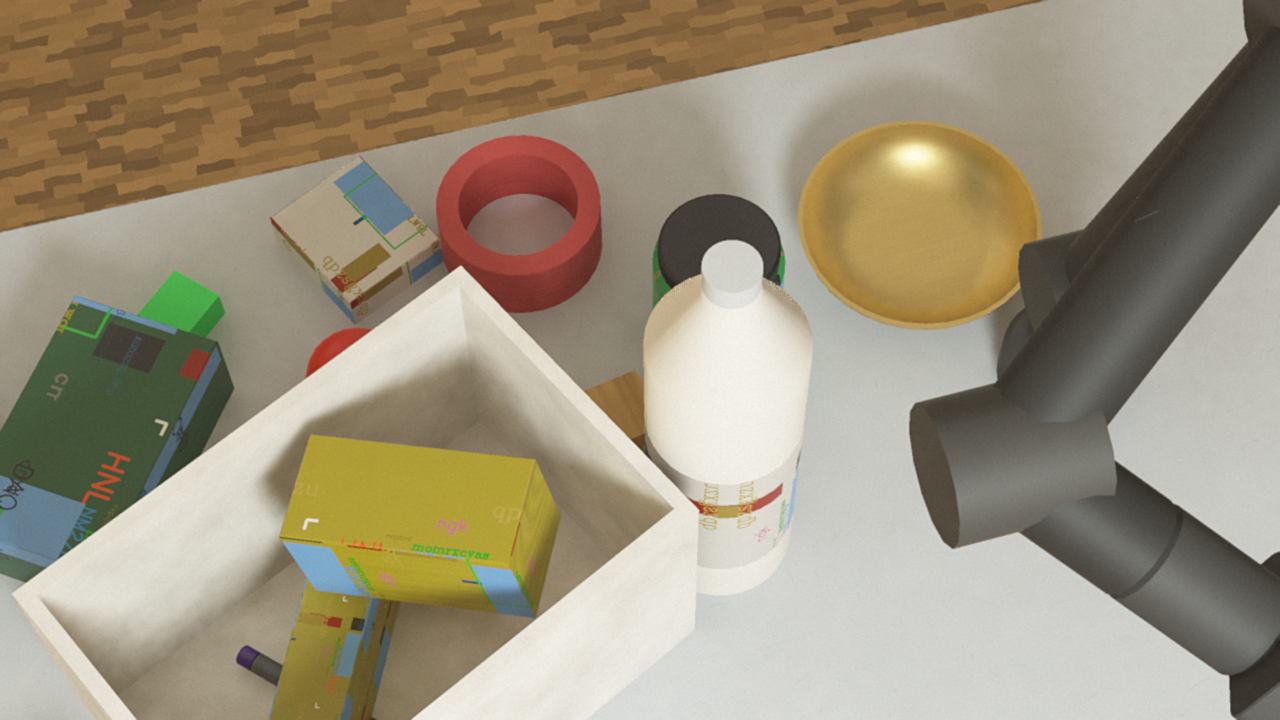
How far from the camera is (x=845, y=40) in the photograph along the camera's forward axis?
2.60 m

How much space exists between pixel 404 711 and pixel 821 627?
251mm

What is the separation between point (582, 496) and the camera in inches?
52.67

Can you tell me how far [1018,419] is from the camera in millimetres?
936

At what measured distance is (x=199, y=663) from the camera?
53.00 inches

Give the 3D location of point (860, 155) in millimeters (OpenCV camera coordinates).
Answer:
(144, -133, 1487)

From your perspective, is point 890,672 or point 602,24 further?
point 602,24

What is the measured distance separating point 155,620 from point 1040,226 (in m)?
0.60

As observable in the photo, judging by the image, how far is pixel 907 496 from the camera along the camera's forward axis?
139.7 cm

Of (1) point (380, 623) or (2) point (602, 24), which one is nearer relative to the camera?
(1) point (380, 623)

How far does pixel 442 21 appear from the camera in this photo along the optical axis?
2.62 meters

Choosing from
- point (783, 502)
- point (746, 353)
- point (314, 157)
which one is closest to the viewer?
point (746, 353)

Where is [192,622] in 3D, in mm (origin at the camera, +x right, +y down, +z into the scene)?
(-262, 154, 1338)

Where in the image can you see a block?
[184, 305]

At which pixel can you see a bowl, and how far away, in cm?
(917,224), 148.5 cm

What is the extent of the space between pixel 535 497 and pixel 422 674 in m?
0.18

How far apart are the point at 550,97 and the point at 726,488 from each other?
138.6 cm

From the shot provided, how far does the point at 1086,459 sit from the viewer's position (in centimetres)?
93.4

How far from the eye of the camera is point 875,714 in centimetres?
133.1
